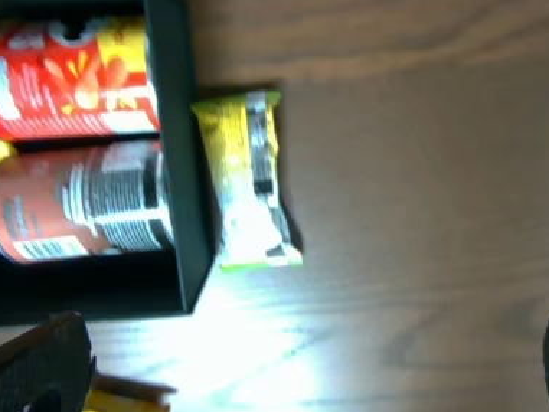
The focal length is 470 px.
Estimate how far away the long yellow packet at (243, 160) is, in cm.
31.8
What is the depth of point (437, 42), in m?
0.313
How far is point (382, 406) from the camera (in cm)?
37.2
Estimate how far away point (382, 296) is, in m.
0.351
